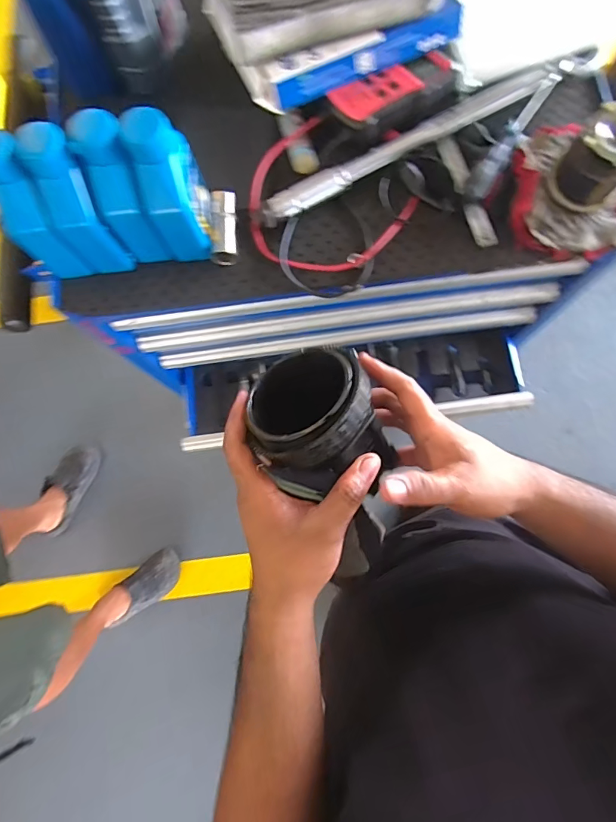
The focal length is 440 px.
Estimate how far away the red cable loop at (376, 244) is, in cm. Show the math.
Edges: (260, 159), (377, 255)
True span ≈ 17.3 cm
Span in pixels = √((377 − 260)² + (255 − 159)²) = 151 px
Distance = focal length × true span ÷ span in pixels = 440 × 17.3 ÷ 151 = 50.4 cm
